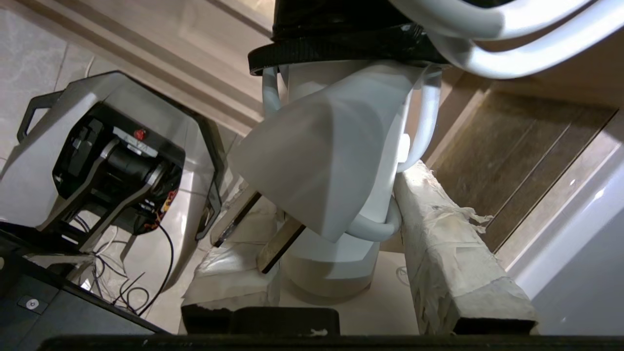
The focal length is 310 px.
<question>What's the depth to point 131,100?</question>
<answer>0.776m</answer>
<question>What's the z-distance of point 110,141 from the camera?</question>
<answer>0.888m</answer>
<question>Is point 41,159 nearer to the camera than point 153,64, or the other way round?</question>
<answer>Point 153,64</answer>
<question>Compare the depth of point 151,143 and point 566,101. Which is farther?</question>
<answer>Point 151,143</answer>
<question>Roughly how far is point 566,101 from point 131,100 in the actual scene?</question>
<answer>0.942m</answer>
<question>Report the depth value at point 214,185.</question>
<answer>0.927m</answer>
